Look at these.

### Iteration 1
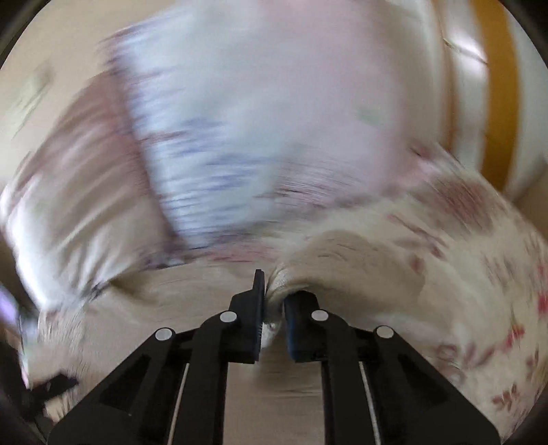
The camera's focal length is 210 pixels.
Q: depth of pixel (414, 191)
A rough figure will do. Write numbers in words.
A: Eleven inches.
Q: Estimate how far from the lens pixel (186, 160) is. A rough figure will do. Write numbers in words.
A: Nine inches.
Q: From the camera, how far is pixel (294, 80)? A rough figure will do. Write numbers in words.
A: Eight inches.
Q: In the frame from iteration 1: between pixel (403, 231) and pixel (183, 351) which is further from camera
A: Pixel (403, 231).

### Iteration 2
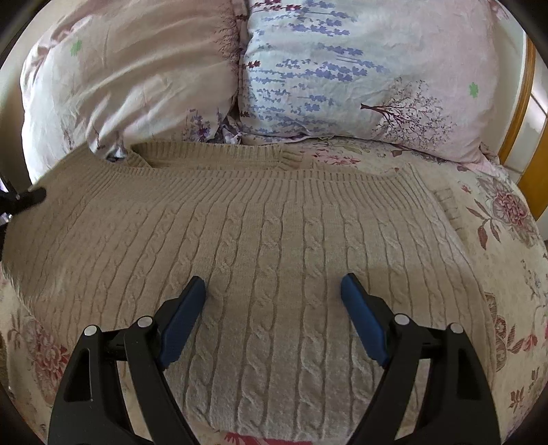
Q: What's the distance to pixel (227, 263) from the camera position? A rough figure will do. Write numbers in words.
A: Five inches.
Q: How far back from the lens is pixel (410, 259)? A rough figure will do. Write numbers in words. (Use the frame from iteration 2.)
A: Five inches.
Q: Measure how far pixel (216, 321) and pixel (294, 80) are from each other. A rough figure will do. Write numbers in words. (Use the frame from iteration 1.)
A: Ten inches.

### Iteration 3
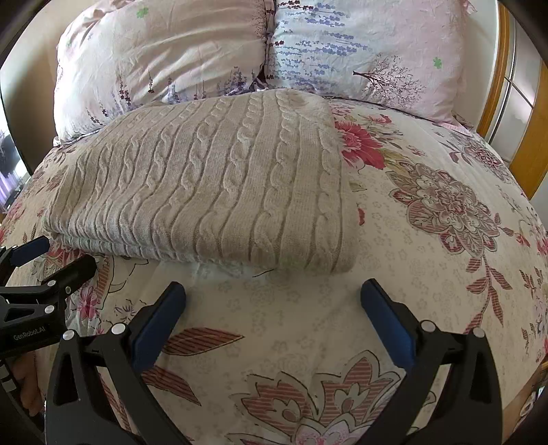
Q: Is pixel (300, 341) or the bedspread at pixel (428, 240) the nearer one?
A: Pixel (300, 341).
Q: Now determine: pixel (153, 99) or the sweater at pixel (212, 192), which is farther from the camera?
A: Pixel (153, 99).
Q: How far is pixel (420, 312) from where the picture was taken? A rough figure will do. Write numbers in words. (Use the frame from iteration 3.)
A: Four inches.
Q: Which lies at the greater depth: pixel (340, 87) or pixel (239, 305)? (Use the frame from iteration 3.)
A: Pixel (340, 87).
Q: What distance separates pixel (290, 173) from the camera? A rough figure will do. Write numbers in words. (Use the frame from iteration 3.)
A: Five inches.
